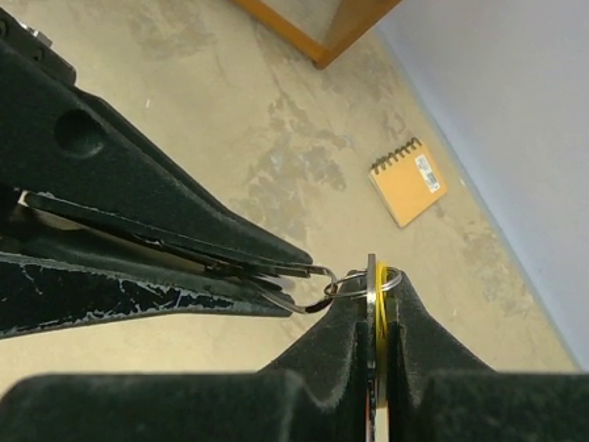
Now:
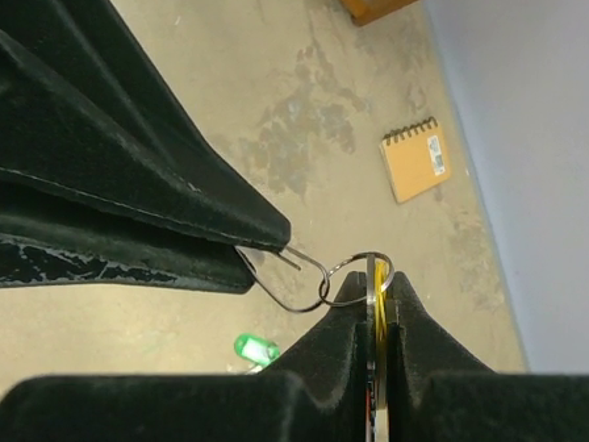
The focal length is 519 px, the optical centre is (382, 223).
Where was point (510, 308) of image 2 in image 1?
[542, 307]
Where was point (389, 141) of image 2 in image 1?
[377, 170]
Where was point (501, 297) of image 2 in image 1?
[530, 298]
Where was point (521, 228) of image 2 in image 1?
[530, 224]
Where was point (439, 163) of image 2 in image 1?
[433, 180]
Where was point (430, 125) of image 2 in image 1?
[414, 146]
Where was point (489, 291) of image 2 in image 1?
[516, 294]
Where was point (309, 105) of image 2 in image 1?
[291, 154]
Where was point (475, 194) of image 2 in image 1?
[476, 202]
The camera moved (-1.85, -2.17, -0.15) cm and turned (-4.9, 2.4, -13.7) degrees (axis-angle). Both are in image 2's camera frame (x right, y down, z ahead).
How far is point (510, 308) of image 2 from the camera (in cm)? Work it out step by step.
Same point in image 1: (542, 307)
Lens distortion: small
With the camera's turn undone = (542, 307) rotated by (4.9, -2.4, 13.7) degrees = (498, 294)
Disparity in y = 294 − 308 = -14 px
Pixels from centre = 294 − 223 = 71 px
Depth = (focal length × move down − pixels from centre × move ahead) / disparity = (519 × (-2.17) − 71 × (-0.15)) / (-14) = (-1126.23 − (-10.65)) / (-14) = -1115.58 / (-14) = 79.7 cm
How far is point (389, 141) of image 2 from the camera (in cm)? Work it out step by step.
Same point in image 1: (377, 170)
Lens distortion: small
With the camera's turn undone = (377, 170) rotated by (4.9, -2.4, 13.7) degrees = (373, 123)
Disparity in y = 123 − 141 = -18 px
Pixels from centre = 123 − 223 = -100 px
Depth = (focal length × move down − pixels from centre × move ahead) / disparity = (519 × (-2.17) − (-100) × (-0.15)) / (-18) = (-1126.23 − 15) / (-18) = -1141.23 / (-18) = 63.4 cm
